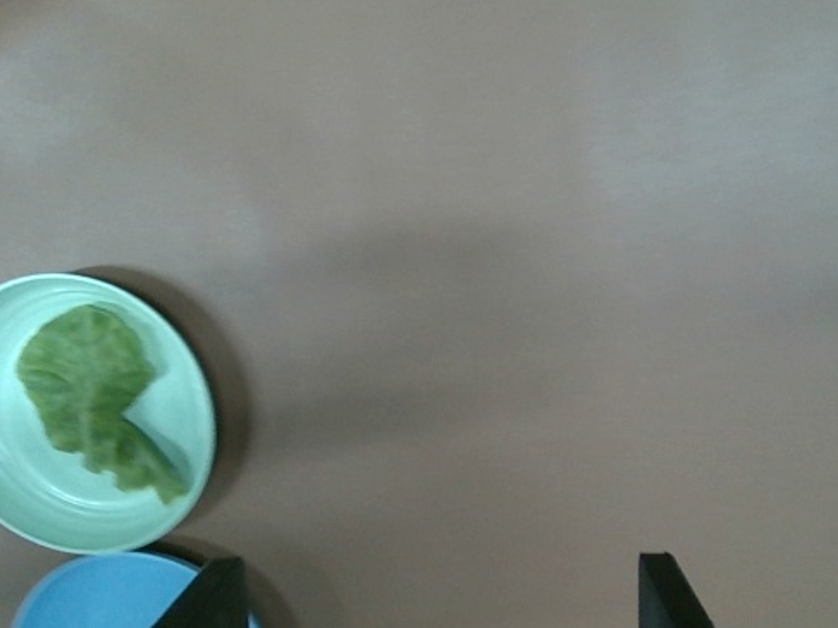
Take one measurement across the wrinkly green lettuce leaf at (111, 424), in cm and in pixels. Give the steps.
Physical size ≈ 12.9 cm
Edges: (58, 316), (142, 488)
Size in pixels = sqrt((142 - 58)^2 + (488 - 316)^2) = 191 px
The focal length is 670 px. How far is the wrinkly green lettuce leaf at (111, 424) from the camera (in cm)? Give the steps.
Distance from the camera = focal length * physical size / size in pixels = 670 * 12.9 / 191 = 45.3 cm
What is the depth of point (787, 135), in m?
0.407
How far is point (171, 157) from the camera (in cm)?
43.8
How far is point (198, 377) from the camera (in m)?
0.439
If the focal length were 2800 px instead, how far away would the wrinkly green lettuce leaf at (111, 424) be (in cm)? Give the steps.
Distance from the camera = focal length * physical size / size in pixels = 2800 * 12.9 / 191 = 189.1 cm
